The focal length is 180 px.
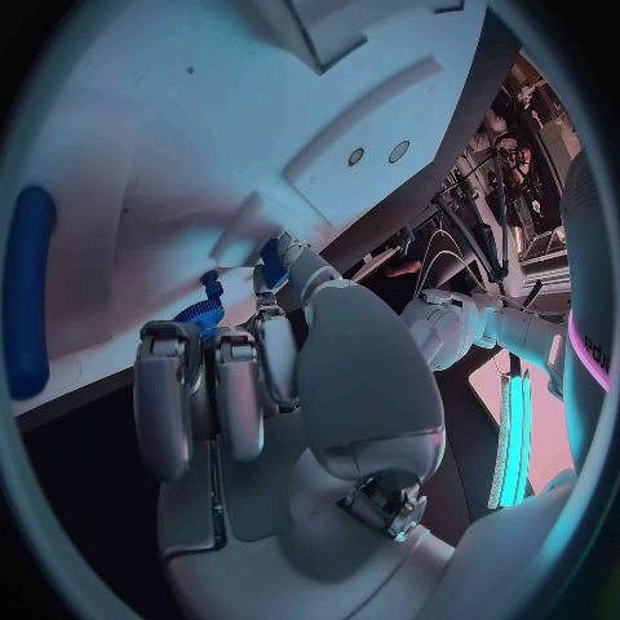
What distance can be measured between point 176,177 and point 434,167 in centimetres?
34.1

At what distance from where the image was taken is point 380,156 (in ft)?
0.337

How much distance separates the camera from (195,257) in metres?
0.097

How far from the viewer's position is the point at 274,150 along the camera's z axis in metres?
0.070

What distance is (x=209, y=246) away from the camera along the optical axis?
9.9 centimetres

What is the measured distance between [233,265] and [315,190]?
0.240 feet

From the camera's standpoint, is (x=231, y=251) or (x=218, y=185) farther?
(x=231, y=251)

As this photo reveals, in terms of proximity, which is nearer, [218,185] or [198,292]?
[218,185]

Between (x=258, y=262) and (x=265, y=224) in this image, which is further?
(x=258, y=262)

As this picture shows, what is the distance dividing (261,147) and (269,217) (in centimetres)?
4.1

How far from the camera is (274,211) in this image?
0.336ft

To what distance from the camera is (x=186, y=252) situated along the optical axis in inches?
3.47

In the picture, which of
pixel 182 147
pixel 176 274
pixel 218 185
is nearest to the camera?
pixel 182 147

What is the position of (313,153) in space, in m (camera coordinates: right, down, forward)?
(0.004, -0.067, 0.079)

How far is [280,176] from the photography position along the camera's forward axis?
8.7 cm

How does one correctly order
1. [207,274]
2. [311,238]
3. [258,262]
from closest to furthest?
[207,274]
[258,262]
[311,238]

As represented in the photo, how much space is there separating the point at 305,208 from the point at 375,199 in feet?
0.346

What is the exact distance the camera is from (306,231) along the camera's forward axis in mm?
156

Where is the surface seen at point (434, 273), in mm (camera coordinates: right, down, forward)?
(1076, -245, 1200)

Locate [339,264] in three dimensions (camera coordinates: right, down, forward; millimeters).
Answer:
(85, -92, 426)

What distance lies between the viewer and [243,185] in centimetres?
7.7

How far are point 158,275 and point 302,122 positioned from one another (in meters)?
0.106

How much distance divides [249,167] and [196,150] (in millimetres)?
28
